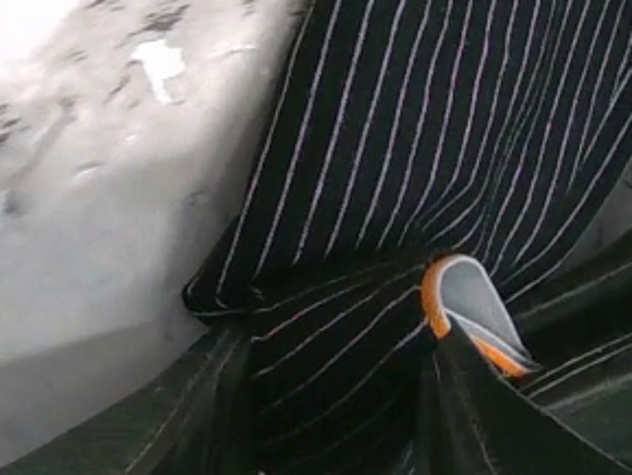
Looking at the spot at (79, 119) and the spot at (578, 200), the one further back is the spot at (578, 200).
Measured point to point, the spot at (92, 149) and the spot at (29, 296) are 2.3 cm apart.
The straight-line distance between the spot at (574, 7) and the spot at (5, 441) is 13.5 cm.
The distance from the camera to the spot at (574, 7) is 17.5 cm.
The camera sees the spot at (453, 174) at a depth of 16.4 cm.
